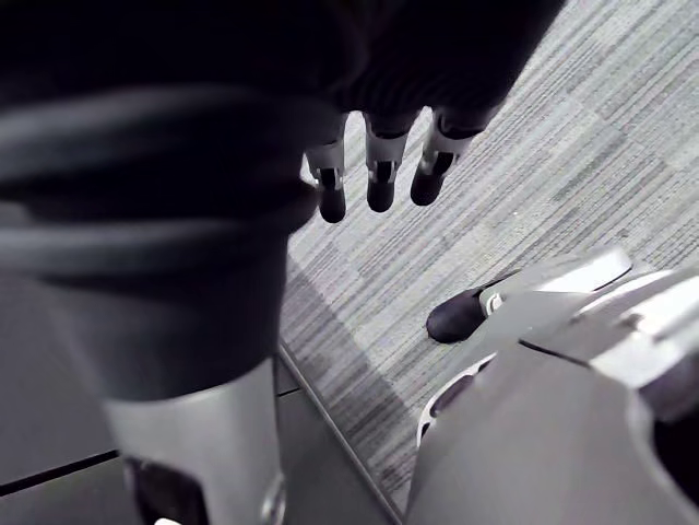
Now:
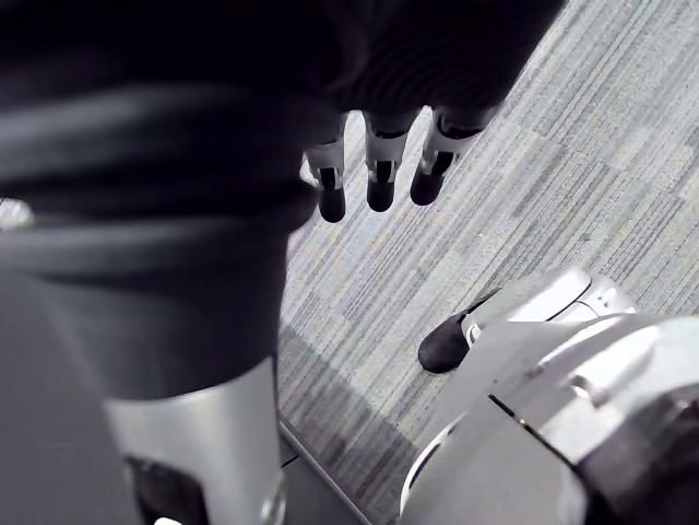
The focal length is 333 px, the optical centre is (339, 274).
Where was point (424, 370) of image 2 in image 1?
[429, 337]
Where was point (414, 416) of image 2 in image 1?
[410, 378]
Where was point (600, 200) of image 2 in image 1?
[648, 198]
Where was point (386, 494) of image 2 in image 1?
[370, 444]
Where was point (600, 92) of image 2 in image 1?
[674, 83]
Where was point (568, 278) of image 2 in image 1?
[610, 258]
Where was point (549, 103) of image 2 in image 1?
[619, 85]
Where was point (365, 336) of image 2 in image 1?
[376, 295]
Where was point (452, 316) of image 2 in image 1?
[468, 290]
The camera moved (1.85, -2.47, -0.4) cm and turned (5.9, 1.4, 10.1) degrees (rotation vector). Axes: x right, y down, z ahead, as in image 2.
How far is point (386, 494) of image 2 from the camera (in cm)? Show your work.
Match in image 1: (370, 444)
Lens distortion: small
Corrected for the turn = (370, 444) rotated by (-5.9, -1.4, -10.1) degrees = (398, 481)
Parallax in y = 481 - 494 = -13 px
Pixels from centre = 481 - 274 = 207 px
Depth = (focal length · move down - pixels from centre · move ahead) / parallax = (333 · (-2.47) - 207 · (-0.4)) / (-13) = (-822.51 - (-82.8)) / (-13) = -739.71 / (-13) = 56.9 cm
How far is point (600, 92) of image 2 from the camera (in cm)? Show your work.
Match in image 1: (674, 83)
Lens distortion: too large to triangulate
Depth by eye ≈ 56.0 cm
